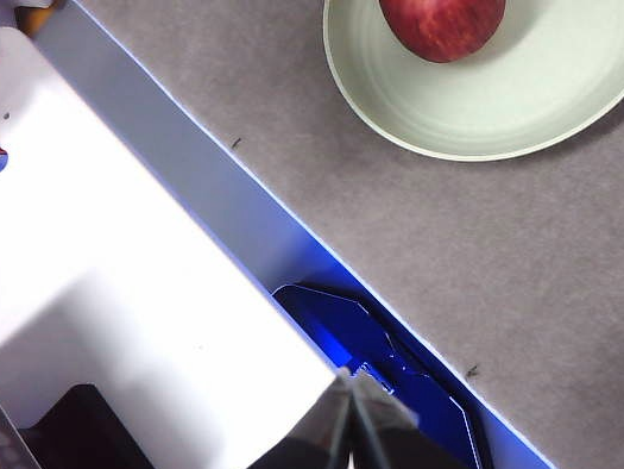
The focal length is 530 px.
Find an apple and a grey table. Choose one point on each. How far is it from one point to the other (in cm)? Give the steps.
Apple: at (441, 26), depth: about 29.1 cm
Grey table: at (558, 310), depth: about 30.3 cm
Offset across the image: about 16.8 cm
Depth offset = 30.3 - 29.1 = 1.2 cm
Straight-line distance = sqrt(offset across the image^2 + depth offset^2) = sqrt(16.8^2 + 1.2^2) = 16.8 cm
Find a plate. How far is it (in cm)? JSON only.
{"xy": [522, 97], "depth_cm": 32.2}
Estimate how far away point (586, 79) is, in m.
0.31
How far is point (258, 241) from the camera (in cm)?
121.1
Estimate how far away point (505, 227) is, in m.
0.32
